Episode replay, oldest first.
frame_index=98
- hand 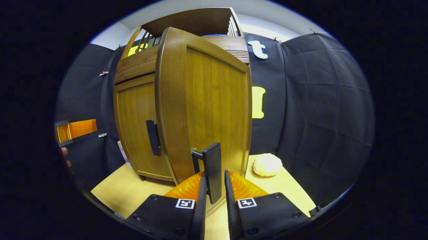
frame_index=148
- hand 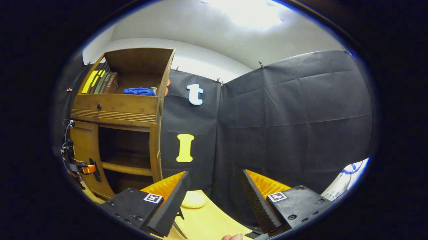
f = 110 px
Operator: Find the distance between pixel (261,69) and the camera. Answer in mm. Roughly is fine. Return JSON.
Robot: {"result_mm": 837}
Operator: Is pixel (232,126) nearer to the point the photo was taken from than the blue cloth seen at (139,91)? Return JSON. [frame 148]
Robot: {"result": false}
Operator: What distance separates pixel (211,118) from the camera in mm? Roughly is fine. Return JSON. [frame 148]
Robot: {"result_mm": 1263}
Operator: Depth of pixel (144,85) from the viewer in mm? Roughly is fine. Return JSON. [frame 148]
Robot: {"result_mm": 724}
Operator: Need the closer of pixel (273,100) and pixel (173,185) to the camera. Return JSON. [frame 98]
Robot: {"result": "pixel (173,185)"}
